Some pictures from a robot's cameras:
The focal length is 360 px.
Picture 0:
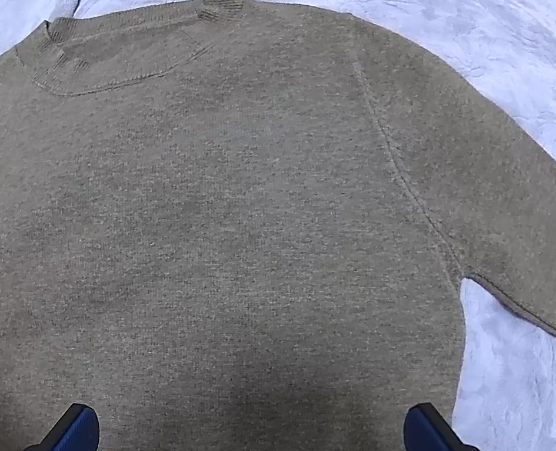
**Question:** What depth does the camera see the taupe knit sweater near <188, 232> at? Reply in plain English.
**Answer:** Measured from the camera, the taupe knit sweater near <188, 232> is 18.6 centimetres away.

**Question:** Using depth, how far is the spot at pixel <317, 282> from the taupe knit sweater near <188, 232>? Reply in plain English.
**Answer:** The Euclidean distance from the spot at pixel <317, 282> to the taupe knit sweater near <188, 232> measures 7.3 centimetres.

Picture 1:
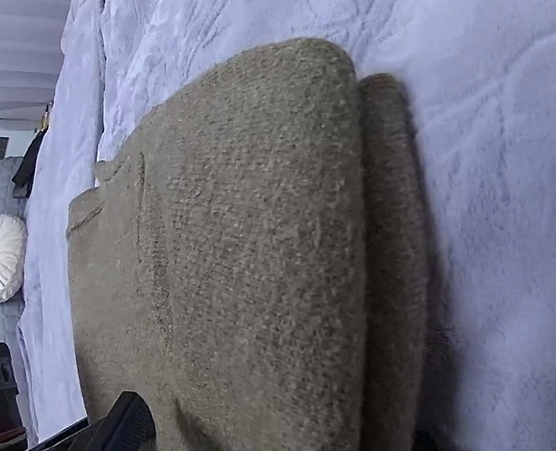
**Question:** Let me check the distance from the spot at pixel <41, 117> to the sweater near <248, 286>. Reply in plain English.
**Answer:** distance from the spot at pixel <41, 117> to the sweater near <248, 286> is roughly 224.3 centimetres

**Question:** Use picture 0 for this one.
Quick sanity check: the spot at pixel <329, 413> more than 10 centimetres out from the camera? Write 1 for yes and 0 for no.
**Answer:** 1

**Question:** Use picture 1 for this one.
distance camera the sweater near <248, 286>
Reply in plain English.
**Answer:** Measured from the camera, the sweater near <248, 286> is 7.0 centimetres away.

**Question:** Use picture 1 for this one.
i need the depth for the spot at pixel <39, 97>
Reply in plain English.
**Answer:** The range from the camera to the spot at pixel <39, 97> is 156.8 centimetres.

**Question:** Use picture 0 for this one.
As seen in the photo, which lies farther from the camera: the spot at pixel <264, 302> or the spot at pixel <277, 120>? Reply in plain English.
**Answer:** Comparing how far the spot at pixel <264, 302> and the spot at pixel <277, 120> are from the camera, the farther is the spot at pixel <277, 120>.

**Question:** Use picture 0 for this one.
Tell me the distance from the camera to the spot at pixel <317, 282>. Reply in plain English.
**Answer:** The z-distance from the camera to the spot at pixel <317, 282> is 18.6 centimetres.

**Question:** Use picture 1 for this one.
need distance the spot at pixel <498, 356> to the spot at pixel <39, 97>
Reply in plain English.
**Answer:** The spot at pixel <39, 97> lies at a distance from the spot at pixel <498, 356> of about 214.8 centimetres.

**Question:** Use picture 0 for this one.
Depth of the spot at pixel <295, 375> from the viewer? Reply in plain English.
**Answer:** The spot at pixel <295, 375> appears at a camera distance of 16.9 centimetres.

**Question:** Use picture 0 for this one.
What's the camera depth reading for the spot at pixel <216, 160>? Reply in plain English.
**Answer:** The picture puts the spot at pixel <216, 160> at a depth of 19.8 centimetres.

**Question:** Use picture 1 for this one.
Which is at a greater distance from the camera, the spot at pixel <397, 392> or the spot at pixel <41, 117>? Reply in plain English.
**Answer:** Of the spot at pixel <397, 392> and the spot at pixel <41, 117>, the one with the larger depth is the spot at pixel <41, 117>.

